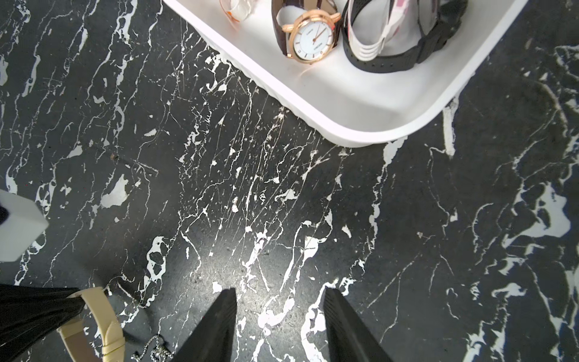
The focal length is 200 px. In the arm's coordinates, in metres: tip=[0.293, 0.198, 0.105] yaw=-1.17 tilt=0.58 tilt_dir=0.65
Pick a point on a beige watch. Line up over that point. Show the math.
Beige watch: at (71, 331)
Spot straight below the gripper: (299, 252)
Gap right in the picture ≈ -0.225 m
Gap up in the picture ≈ -0.078 m
Picture right, in the arm's axes = (cos(yaw), sin(yaw)) = (cos(-1.17), sin(-1.17)) = (0.390, -0.921)
Picture up, in the arm's axes = (-sin(yaw), cos(yaw)) = (0.921, 0.390)
Move = gap right · picture right + gap up · picture up = -0.225 · (0.390, -0.921) + (-0.078) · (0.921, 0.390) = (-0.160, 0.177) m
Target = tip + move = (0.293, 0.198) + (-0.160, 0.177) = (0.133, 0.375) m
Length of the move = √((-0.160)² + 0.177²) = 0.239 m
Lined up before the move (within 0.02 m)? 0.239 ≥ 0.02, so no
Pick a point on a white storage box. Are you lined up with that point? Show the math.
White storage box: at (362, 108)
Spot straight below the gripper: (299, 252)
Gap right in the picture ≈ 0.058 m
Gap up in the picture ≈ 0.123 m
Picture right, in the arm's axes = (cos(yaw), sin(yaw)) = (cos(-1.17), sin(-1.17)) = (0.390, -0.921)
Picture up, in the arm's axes = (-sin(yaw), cos(yaw)) = (0.921, 0.390)
Move = gap right · picture right + gap up · picture up = 0.058 · (0.390, -0.921) + 0.123 · (0.921, 0.390) = (0.136, -0.005) m
Target = tip + move = (0.293, 0.198) + (0.136, -0.005) = (0.429, 0.193) m
Length of the move = √(0.136² + (-0.005)²) = 0.136 m
Lined up (within 0.02 m)? 0.136 ≥ 0.02, so no
